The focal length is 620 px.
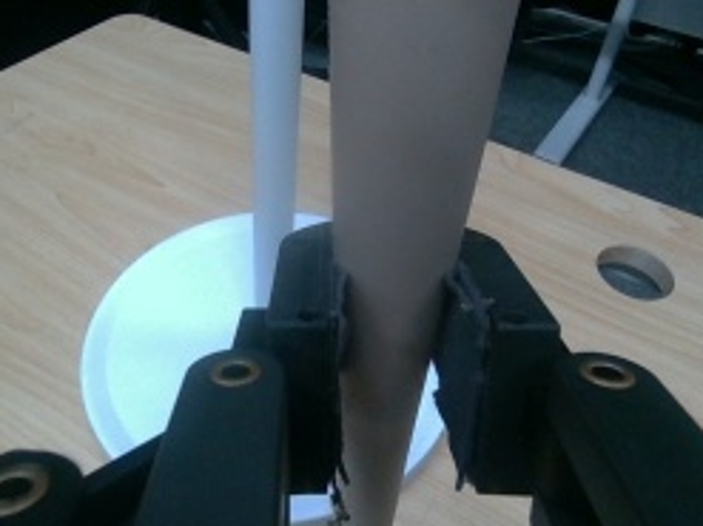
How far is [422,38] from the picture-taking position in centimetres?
6.3

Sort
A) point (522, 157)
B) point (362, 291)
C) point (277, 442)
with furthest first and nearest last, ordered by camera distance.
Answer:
point (522, 157) > point (362, 291) > point (277, 442)

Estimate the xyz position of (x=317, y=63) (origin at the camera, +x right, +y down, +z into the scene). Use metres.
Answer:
(-0.101, -0.585, 1.800)

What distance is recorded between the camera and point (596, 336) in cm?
38.1

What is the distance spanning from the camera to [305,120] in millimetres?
521

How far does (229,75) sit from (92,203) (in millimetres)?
200

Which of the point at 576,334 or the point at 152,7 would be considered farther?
the point at 152,7

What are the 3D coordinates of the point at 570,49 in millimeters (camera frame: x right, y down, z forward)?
(669, -654, 1905)

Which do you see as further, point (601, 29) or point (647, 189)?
point (601, 29)

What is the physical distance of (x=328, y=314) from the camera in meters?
0.08

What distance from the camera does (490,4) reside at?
6.2 cm

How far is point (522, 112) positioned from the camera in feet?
5.42

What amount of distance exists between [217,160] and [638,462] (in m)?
0.45

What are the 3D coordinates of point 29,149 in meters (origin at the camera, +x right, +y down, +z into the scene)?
(-0.254, -0.090, 0.473)

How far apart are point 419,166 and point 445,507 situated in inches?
10.41

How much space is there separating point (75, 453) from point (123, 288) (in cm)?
10.1

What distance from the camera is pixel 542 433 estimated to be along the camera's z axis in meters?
0.08

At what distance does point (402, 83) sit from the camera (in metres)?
0.07

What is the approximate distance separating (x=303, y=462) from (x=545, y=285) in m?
0.35

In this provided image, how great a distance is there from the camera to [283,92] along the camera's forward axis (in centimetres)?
24.2

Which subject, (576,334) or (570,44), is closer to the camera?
(576,334)

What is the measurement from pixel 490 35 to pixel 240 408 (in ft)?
0.15

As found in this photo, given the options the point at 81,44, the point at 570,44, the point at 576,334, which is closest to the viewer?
the point at 576,334
